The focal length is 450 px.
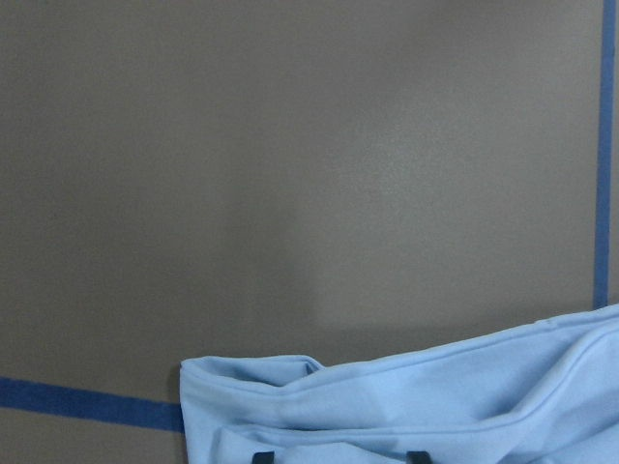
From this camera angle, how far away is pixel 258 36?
0.212 metres

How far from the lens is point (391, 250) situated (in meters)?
0.212

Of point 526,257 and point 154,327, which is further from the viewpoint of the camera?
point 526,257

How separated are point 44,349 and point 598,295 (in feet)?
0.868

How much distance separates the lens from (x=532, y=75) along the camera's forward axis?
10.05 inches

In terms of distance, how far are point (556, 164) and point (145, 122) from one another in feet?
0.704

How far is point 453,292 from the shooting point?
0.711 ft

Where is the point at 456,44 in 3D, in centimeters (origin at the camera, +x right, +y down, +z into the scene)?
(7.9, -10.3, 24.4)

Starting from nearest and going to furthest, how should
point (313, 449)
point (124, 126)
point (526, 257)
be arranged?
point (313, 449), point (124, 126), point (526, 257)

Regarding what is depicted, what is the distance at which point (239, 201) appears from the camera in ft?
0.643

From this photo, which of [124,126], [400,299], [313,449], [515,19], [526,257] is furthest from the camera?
[515,19]

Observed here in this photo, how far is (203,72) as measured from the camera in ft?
0.661

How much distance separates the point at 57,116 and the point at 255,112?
0.266ft

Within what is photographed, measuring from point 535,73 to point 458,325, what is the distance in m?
0.153

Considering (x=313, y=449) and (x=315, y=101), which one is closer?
(x=313, y=449)

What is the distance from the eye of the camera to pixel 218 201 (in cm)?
19.4

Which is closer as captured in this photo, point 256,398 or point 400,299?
point 256,398

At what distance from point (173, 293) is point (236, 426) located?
0.057m

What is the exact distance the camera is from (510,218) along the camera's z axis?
0.234 m

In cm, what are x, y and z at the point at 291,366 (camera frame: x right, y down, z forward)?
(-0.7, 5.3, 18.1)

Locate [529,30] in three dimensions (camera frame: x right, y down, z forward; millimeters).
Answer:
(128, -119, 261)

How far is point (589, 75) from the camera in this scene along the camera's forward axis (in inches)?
10.56

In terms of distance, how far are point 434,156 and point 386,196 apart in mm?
36
